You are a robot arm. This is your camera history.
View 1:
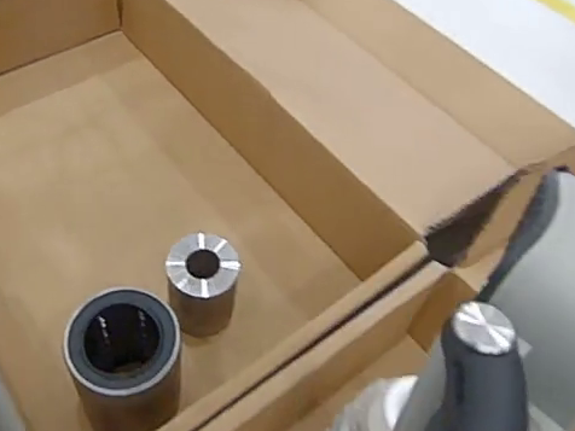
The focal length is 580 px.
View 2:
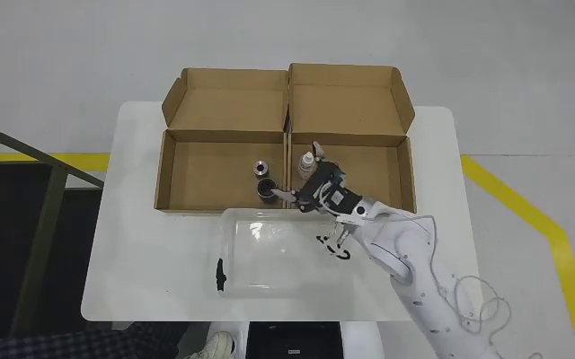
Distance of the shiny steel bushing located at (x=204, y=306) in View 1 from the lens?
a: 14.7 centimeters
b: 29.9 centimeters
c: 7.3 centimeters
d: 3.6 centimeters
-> b
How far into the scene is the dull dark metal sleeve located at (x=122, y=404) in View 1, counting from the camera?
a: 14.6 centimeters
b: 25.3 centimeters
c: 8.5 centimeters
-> b
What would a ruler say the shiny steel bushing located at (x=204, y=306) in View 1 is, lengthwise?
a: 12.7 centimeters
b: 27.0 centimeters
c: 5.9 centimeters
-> c
